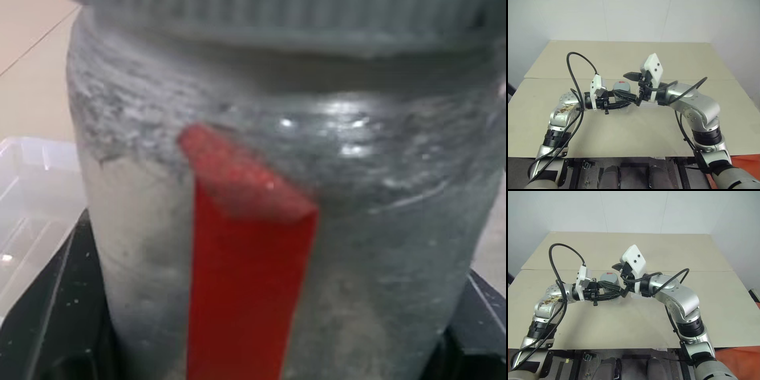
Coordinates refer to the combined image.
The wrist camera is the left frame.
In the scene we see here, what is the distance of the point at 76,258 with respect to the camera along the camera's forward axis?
68mm

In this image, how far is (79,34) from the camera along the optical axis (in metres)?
0.058

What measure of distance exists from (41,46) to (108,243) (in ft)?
1.565

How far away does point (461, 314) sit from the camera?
0.222 feet

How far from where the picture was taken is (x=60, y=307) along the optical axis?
0.201 ft

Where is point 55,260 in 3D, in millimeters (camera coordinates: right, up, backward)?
(-27, -10, -69)

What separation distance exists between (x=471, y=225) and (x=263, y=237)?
0.023 metres

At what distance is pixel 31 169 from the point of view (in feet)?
0.905

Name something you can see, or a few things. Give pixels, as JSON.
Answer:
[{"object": "jar", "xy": [295, 257]}]

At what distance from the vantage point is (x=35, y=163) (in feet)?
0.900

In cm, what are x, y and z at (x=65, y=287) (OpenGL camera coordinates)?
(-2.4, -1.2, -6.4)

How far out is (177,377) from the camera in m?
0.060

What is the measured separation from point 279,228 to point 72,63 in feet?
0.099

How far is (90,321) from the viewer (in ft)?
0.196
